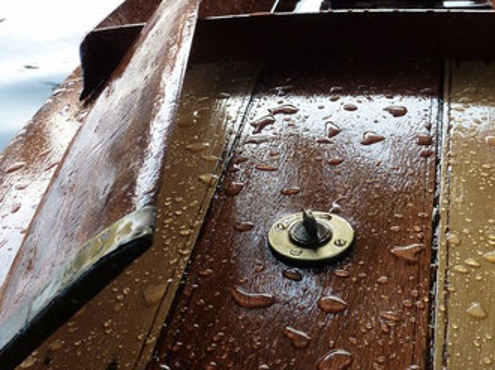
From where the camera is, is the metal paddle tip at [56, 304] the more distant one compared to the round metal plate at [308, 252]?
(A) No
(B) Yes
(A)
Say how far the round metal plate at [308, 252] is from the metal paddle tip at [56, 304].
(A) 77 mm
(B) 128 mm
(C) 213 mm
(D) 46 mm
(C)
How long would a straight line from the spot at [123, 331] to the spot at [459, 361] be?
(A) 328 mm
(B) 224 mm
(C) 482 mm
(B)
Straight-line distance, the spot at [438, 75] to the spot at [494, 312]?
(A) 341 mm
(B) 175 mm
(A)
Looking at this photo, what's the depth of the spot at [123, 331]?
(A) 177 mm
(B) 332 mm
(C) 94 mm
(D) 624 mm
(D)
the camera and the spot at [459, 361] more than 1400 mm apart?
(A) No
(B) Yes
(A)
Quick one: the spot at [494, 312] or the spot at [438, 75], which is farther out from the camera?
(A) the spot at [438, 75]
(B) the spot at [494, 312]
(A)
